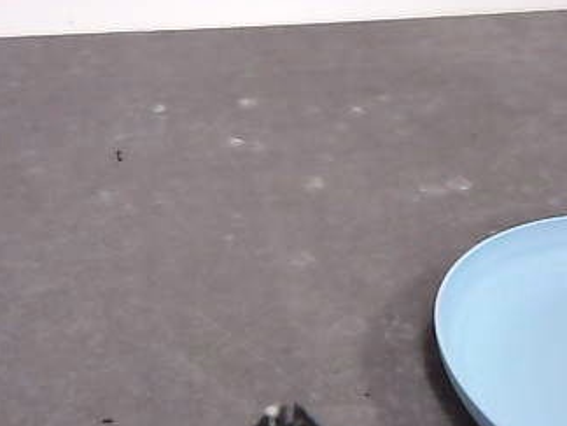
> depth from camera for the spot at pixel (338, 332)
About 0.344 meters
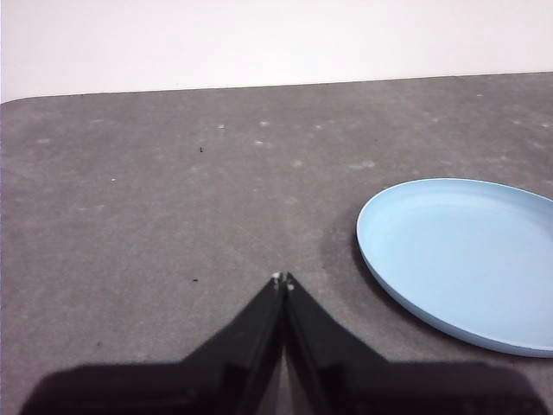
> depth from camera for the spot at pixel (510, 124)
About 0.584 meters
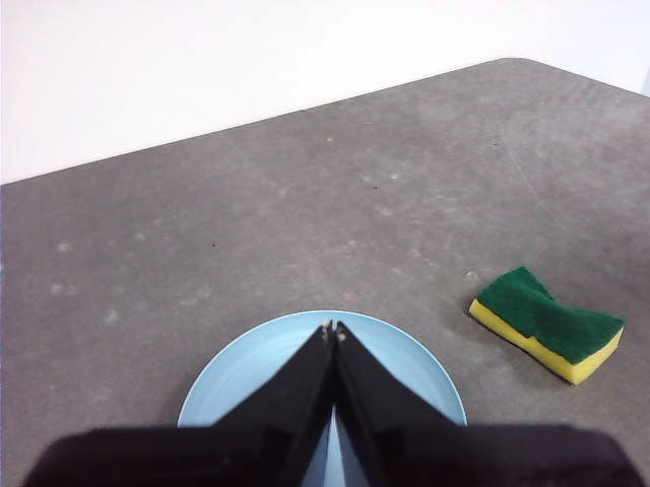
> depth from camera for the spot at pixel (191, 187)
About 0.630 meters
